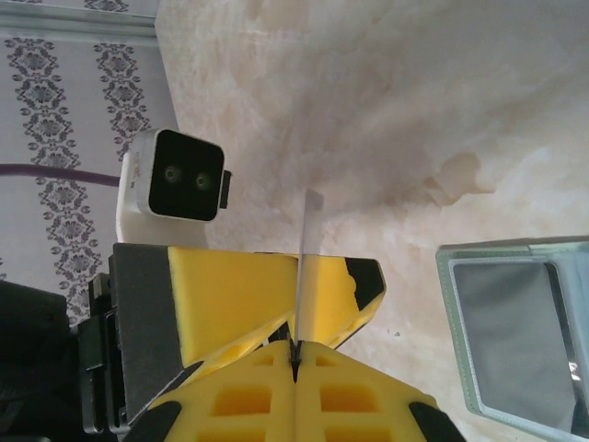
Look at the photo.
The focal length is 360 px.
lens-to-spot at (362,48) distance (mm) = 250
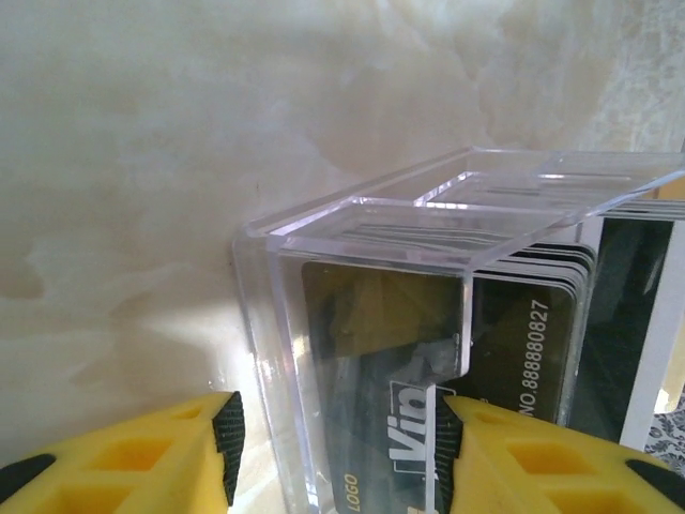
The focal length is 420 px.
lens-to-spot at (436,59) distance (mm) = 122
